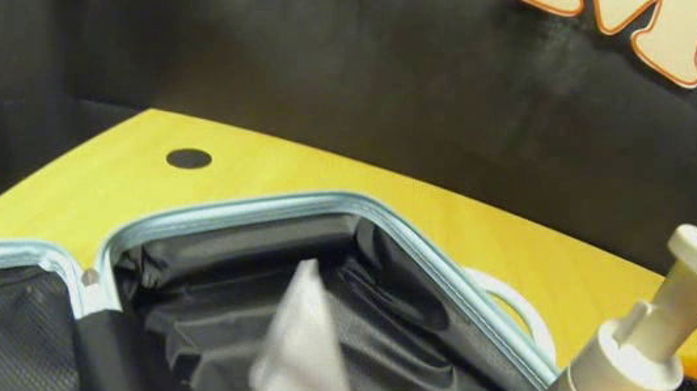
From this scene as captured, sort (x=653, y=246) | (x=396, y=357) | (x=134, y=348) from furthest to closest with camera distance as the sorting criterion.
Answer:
(x=653, y=246)
(x=396, y=357)
(x=134, y=348)

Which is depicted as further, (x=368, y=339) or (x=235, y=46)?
(x=235, y=46)

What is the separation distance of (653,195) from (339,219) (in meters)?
0.52

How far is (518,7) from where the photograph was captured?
458 millimetres

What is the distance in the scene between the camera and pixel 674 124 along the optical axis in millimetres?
482

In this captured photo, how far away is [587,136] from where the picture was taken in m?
0.52

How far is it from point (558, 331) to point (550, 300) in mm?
57

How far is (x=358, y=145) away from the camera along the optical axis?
1.960ft

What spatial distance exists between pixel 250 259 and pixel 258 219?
3.5 cm

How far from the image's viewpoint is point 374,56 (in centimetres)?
52.7

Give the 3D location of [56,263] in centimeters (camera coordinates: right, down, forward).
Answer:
(-17.4, 3.6, 20.4)

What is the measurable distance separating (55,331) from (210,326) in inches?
4.20

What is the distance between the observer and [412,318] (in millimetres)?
294

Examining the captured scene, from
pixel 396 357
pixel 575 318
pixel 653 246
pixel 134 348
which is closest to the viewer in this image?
pixel 134 348

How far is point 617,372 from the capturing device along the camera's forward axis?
4.33 inches

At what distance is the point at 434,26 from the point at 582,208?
37.1 cm

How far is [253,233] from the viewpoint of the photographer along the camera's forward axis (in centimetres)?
30.2

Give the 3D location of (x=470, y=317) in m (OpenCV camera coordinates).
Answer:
(0.085, 0.093, 0.267)

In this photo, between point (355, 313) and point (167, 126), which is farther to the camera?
point (167, 126)

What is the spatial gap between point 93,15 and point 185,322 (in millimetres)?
588

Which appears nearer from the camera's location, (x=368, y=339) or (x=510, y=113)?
(x=368, y=339)

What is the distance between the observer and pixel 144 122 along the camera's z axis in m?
0.58

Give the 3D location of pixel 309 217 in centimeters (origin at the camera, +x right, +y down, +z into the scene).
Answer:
(-3.1, 2.0, 33.9)
